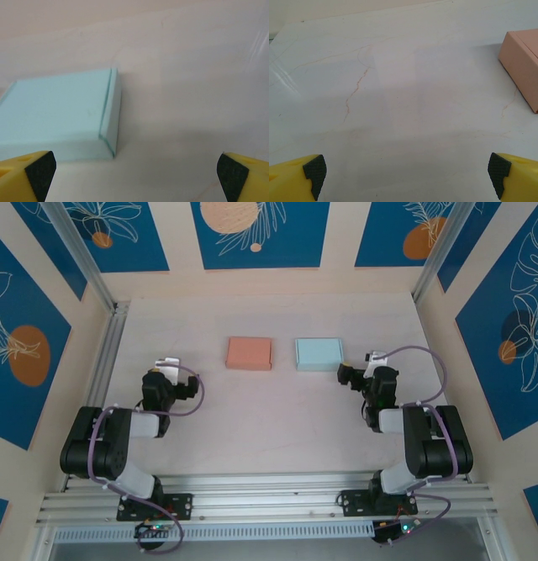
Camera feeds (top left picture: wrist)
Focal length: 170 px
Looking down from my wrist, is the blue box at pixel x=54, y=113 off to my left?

Yes.

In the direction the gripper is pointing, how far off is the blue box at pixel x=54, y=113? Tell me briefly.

Approx. 8.6cm.

